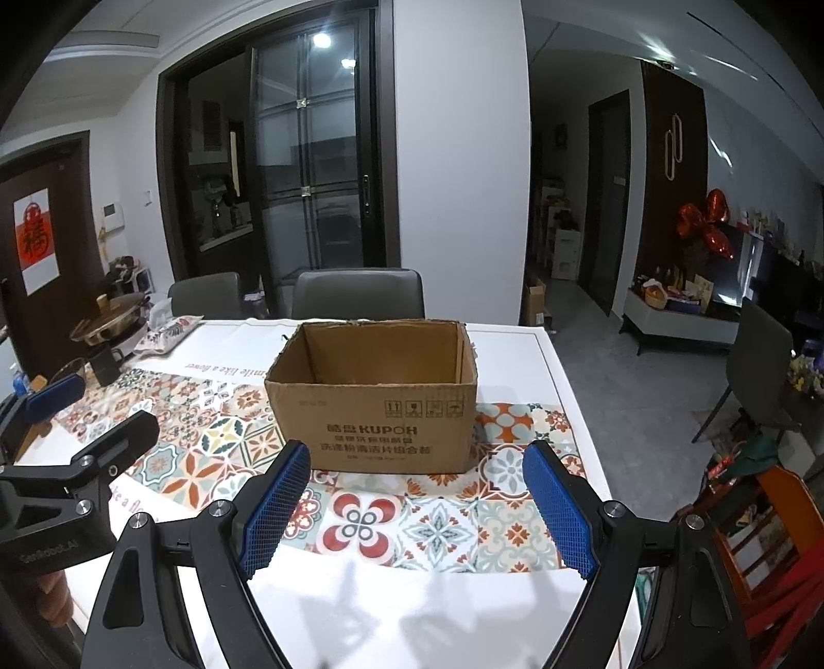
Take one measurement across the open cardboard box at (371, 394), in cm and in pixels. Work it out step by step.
Real span ≈ 20.3 cm
Opposite edges: (371, 321), (371, 473)
Apparent span = 473 - 321 = 152 px
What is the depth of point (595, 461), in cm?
38.1
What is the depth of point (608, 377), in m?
1.72
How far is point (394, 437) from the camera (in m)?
0.35
